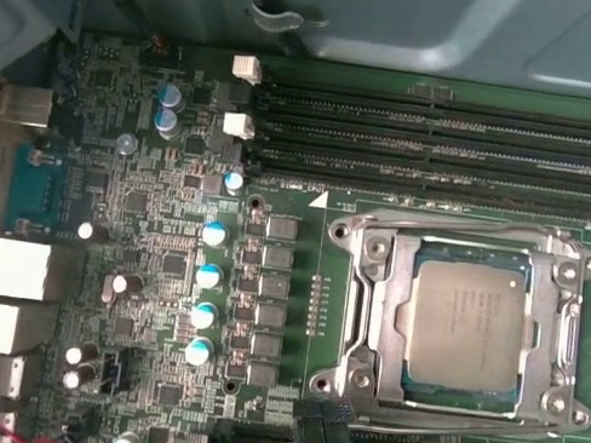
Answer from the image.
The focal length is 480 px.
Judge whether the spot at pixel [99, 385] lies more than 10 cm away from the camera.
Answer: yes
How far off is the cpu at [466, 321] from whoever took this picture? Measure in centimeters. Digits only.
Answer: 16.8
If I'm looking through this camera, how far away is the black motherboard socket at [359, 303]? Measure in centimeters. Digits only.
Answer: 17.2
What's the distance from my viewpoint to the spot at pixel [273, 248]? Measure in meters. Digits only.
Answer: 0.170
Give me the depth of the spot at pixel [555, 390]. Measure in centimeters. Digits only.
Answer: 16.9
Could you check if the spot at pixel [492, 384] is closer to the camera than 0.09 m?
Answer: no
